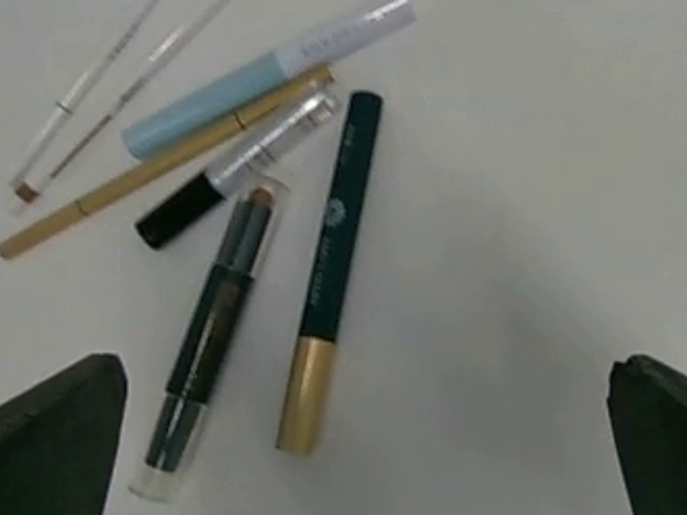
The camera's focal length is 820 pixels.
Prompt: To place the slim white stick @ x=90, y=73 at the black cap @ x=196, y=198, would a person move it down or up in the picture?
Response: down

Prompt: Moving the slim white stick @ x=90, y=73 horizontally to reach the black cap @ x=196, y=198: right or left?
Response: right

